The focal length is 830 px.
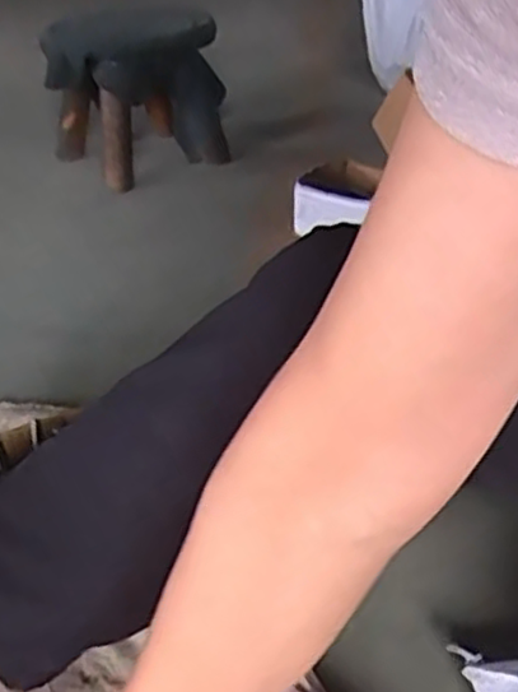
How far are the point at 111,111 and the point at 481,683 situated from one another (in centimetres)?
98.0

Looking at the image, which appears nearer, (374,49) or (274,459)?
(274,459)

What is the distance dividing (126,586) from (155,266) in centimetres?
66.6

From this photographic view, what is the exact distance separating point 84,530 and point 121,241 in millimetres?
704

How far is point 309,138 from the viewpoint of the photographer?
1.487 metres

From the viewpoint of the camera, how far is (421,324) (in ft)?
0.834

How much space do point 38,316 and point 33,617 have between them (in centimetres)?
54.2

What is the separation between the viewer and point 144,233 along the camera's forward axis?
113.6 cm

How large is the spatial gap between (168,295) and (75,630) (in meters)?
0.602

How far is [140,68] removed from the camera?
4.112ft

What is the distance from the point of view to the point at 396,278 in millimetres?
257

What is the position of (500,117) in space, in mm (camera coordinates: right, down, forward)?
(66, -62, 226)

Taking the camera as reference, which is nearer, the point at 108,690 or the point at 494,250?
the point at 494,250

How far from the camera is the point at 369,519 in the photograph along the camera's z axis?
1.013 ft

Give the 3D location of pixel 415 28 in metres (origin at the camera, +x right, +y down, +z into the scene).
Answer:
(0.304, -0.617, 1.607)

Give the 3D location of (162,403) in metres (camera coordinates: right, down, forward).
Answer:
(-0.050, 0.029, 0.423)

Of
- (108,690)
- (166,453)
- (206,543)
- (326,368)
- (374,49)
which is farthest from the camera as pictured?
(374,49)

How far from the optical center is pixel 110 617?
0.455 metres

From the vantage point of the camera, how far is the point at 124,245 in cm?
107.9

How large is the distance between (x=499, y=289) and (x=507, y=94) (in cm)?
5.7

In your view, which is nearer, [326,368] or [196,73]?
[326,368]

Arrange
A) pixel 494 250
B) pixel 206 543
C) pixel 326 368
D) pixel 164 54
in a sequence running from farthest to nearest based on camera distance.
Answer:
pixel 164 54, pixel 206 543, pixel 326 368, pixel 494 250

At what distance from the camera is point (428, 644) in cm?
56.6
